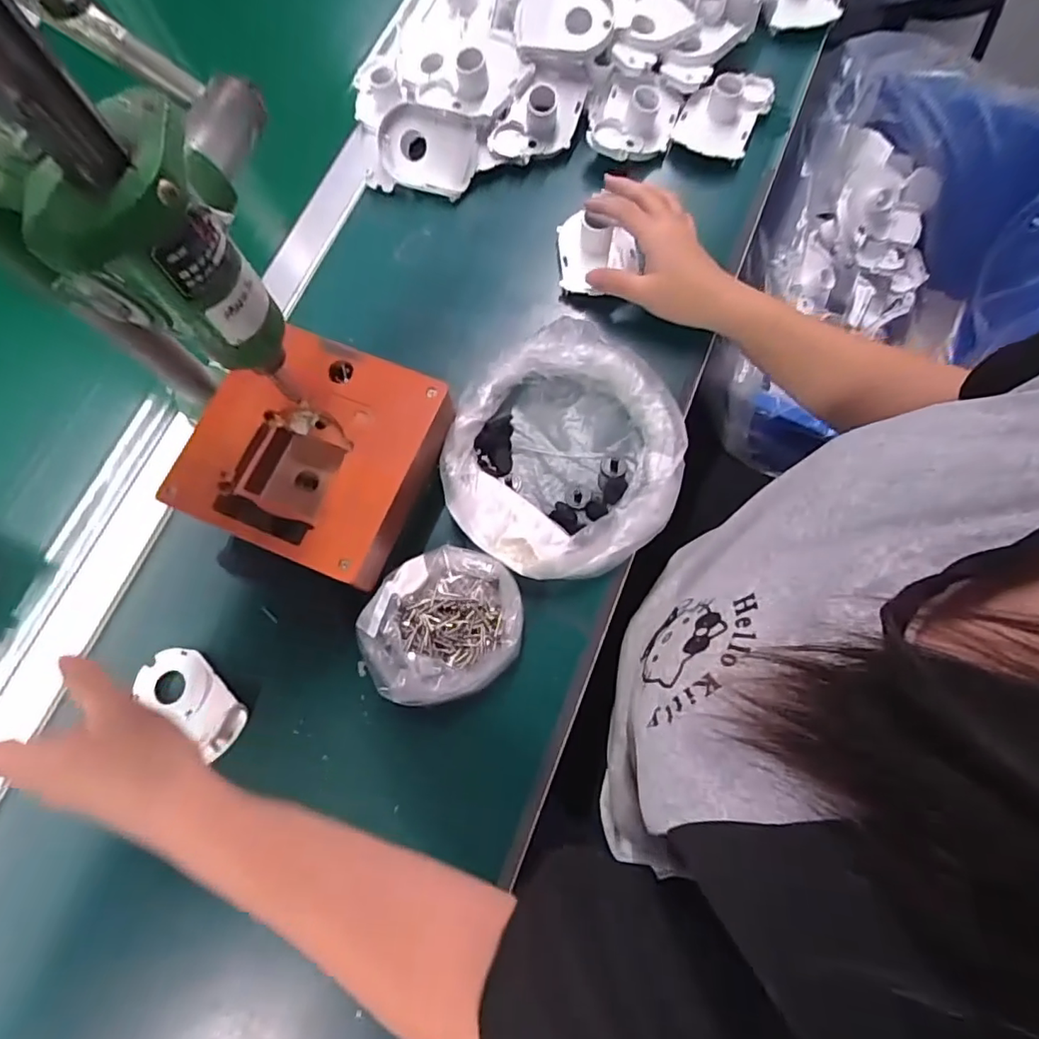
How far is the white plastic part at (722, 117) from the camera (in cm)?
51.0
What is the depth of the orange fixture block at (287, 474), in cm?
40.3
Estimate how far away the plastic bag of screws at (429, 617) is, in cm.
39.7
